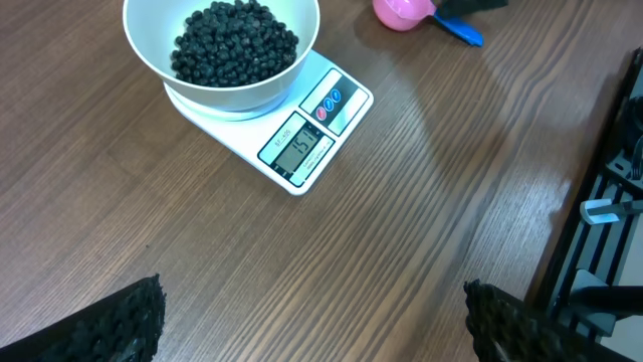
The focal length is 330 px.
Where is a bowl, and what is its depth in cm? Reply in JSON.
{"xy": [153, 18], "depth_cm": 30.2}
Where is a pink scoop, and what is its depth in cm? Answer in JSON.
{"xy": [405, 20], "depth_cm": 39.8}
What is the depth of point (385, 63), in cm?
40.9
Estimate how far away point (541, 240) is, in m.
0.361
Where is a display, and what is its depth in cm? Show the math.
Pixel: (304, 141)
Edge pixels: (283, 168), (311, 132)
Span in pixels = sqrt((311 - 283)**2 + (168 - 132)**2) = 46 px
True span ~ 4.9 cm
Depth = focal length * true span / span in pixels = 330 * 4.9 / 46 = 35.2 cm
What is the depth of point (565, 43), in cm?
45.7
